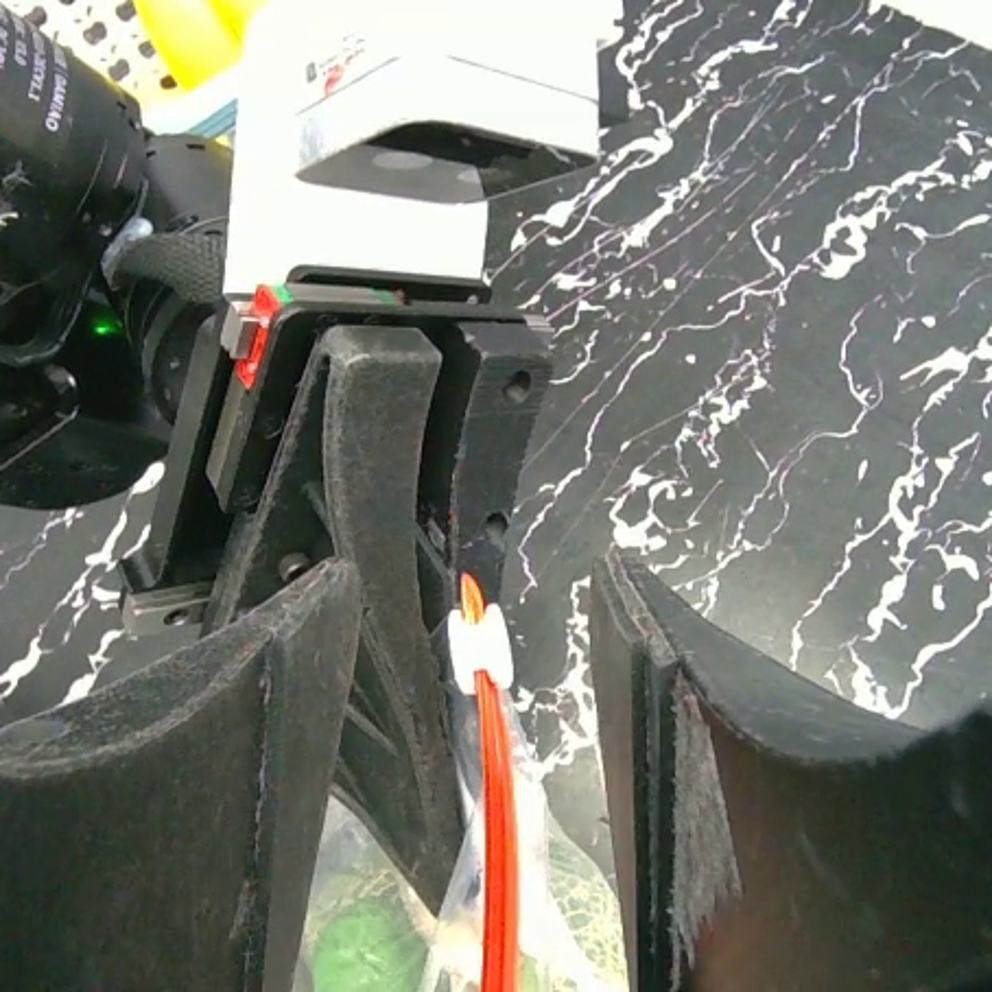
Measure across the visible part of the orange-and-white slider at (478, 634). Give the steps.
Real size: about 2.0 cm
Endpoints: (471, 577), (483, 670)
Size in the image = sqrt((483 - 471)^2 + (670 - 577)^2) = 94 px
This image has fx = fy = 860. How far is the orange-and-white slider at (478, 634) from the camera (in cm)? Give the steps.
Distance = focal length * real size / size in the image = 860 * 2.0 / 94 = 18.3 cm
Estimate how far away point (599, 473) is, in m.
0.431
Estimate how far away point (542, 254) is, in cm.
48.8
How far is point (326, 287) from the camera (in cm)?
16.2
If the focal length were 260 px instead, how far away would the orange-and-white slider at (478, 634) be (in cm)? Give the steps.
Distance = focal length * real size / size in the image = 260 * 2.0 / 94 = 5.5 cm
